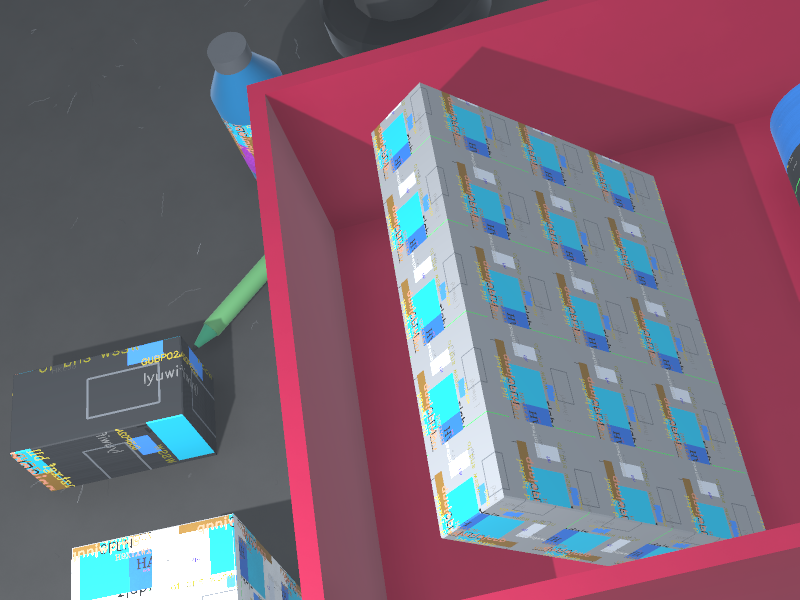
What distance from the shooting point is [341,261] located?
102.7 cm

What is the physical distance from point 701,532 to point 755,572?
84mm

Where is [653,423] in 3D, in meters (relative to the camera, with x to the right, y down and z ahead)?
(0.150, 0.073, 0.797)

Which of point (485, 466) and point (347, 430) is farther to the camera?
point (347, 430)

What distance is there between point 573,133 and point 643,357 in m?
0.23

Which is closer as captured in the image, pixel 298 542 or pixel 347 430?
pixel 298 542

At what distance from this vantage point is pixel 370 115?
3.080ft

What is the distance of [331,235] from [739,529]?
1.282 feet

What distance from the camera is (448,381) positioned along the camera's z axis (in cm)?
74.5

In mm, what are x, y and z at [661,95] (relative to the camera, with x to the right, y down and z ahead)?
(187, -147, 966)

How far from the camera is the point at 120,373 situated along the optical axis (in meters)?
0.94

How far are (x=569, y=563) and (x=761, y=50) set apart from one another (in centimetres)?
38.0

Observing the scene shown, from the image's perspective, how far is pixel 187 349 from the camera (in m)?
0.96

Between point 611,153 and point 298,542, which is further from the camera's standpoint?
point 611,153

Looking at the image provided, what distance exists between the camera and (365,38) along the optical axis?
1097 millimetres

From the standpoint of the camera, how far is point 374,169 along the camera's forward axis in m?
0.99

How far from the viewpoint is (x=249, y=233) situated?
41.99 inches
